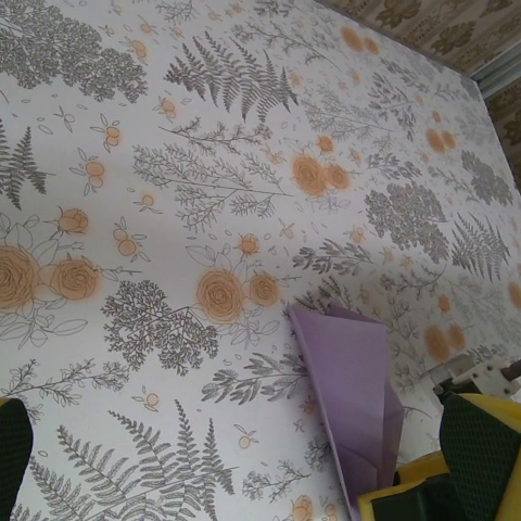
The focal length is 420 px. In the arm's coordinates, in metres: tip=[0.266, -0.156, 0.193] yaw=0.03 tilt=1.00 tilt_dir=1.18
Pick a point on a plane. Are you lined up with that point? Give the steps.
Plane: pixel (353, 380)
Where the gripper would land if lowered vertically: (62, 438)
Error right in the picture ≈ 0.205 m
Error up in the picture ≈ 0.041 m
Picture right, in the arm's axes = (cos(yaw), sin(yaw)) = (cos(0.03), sin(0.03)) = (1.000, 0.030)
Picture up, in the arm's axes = (-sin(yaw), cos(yaw)) = (-0.030, 1.000)
Move = error right * picture right + error up * picture up = 0.205 * (1.000, 0.030) + 0.041 * (-0.030, 1.000) = (0.204, 0.047) m
Target = tip + move = (0.266, -0.156) + (0.204, 0.047) = (0.470, -0.109) m
Length of the move = sqrt(0.204^2 + 0.047^2) = 0.209 m
Lined up (within 0.02 m)? 0.209 >= 0.02, so no
